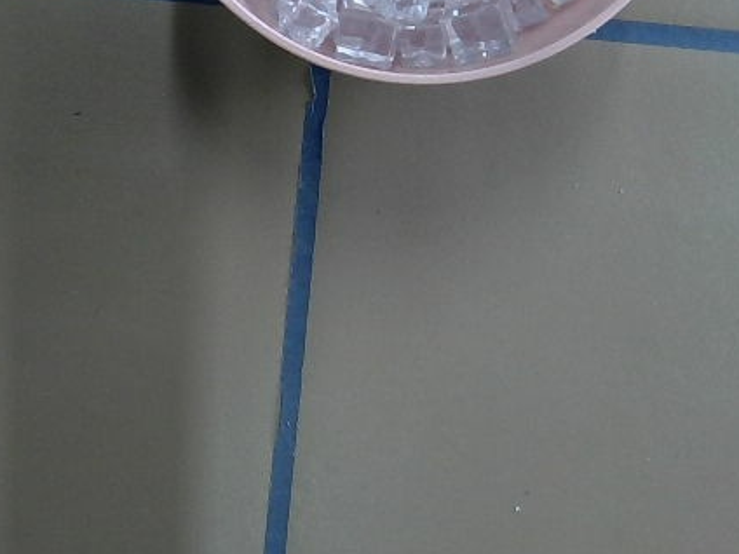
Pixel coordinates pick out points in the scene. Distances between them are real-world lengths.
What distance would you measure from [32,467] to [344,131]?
0.217 metres

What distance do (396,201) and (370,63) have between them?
81 millimetres

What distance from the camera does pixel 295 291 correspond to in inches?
14.90

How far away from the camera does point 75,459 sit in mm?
379

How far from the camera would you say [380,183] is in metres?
0.376

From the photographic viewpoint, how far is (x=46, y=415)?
1.235 feet

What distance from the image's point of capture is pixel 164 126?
367 mm

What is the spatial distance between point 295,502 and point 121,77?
0.216 metres

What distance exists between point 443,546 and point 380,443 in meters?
0.058

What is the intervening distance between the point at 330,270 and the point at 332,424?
0.073 meters

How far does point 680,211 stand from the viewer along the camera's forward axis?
387mm

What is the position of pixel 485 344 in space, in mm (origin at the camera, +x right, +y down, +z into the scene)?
(54, 31, 387)

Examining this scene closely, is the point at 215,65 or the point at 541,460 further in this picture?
the point at 541,460

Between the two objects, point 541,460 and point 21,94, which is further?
point 541,460

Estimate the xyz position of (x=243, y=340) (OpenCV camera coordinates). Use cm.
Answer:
(-6.0, 3.0, 37.9)

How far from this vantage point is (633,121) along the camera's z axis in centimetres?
38.1

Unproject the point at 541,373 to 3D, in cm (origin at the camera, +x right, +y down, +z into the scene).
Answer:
(8.1, 4.5, 39.0)

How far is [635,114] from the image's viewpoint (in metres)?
0.381

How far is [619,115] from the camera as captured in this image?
1.248 feet

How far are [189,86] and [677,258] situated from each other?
242 mm
